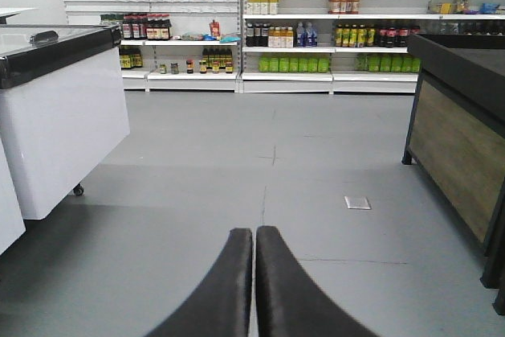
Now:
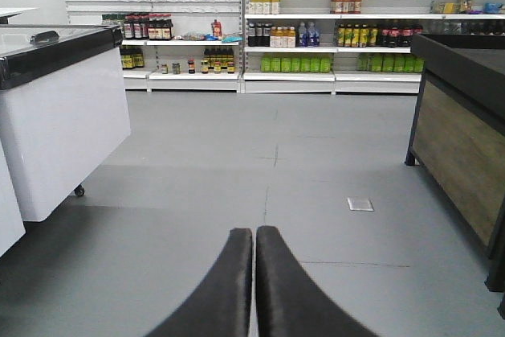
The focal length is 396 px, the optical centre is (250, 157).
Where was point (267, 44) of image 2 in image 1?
[265, 44]
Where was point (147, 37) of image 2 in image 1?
[145, 37]
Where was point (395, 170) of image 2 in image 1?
[392, 169]
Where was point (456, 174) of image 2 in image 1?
[452, 173]
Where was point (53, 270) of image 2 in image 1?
[52, 268]
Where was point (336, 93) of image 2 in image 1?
[334, 93]
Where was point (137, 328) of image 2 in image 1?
[136, 325]
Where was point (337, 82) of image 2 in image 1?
[335, 82]
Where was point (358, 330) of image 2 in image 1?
on the gripper
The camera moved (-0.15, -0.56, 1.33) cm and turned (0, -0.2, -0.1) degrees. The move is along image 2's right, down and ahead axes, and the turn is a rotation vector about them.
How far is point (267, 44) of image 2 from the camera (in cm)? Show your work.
Match in image 1: (265, 44)
Lens distortion: small
With the camera's turn undone = (265, 44) rotated by (0, 0.2, 0.1) degrees = (267, 44)
Parallax in x = 267 - 267 = 0 px, too small to triangulate
Depth by eye ~ 385.1 cm
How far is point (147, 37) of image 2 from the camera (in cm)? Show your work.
Match in image 1: (145, 37)
Lens distortion: small
With the camera's turn undone = (145, 37) rotated by (0, 0.2, 0.1) degrees = (147, 37)
Parallax in x = 147 - 147 = 0 px, too small to triangulate
Depth by eye ~ 393.2 cm
